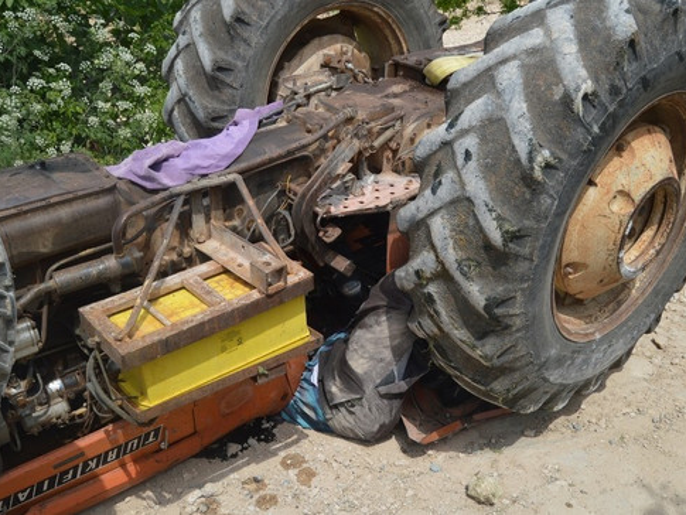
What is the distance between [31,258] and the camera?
8.75 feet

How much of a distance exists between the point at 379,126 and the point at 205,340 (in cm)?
126

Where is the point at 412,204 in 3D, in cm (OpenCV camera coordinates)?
(22, -17, 276)

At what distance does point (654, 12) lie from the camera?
2707 mm

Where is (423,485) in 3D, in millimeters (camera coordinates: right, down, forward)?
(302, 856, 3200)

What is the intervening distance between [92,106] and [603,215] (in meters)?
3.99

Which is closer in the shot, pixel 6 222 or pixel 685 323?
pixel 6 222

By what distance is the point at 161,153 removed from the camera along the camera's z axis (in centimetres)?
301

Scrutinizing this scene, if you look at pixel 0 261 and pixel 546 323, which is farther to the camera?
pixel 546 323

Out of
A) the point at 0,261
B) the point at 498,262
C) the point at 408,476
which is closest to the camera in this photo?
the point at 0,261

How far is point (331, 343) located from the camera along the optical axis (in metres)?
3.64

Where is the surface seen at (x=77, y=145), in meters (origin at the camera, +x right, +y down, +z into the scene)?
(-1.81, -0.76, 5.80)

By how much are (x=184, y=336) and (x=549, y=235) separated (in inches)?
46.1

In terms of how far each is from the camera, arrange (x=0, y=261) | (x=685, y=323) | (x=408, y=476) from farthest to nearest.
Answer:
(x=685, y=323), (x=408, y=476), (x=0, y=261)

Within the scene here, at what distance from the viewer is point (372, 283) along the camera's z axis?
3.69m

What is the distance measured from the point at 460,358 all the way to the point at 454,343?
0.29 feet

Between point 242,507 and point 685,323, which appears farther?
point 685,323

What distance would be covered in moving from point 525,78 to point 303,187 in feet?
3.22

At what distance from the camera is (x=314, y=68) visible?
4.31 metres

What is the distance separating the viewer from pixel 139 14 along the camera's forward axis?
257 inches

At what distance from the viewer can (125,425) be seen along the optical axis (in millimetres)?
2932

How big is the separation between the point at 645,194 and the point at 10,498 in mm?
2442

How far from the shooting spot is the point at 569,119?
2564mm
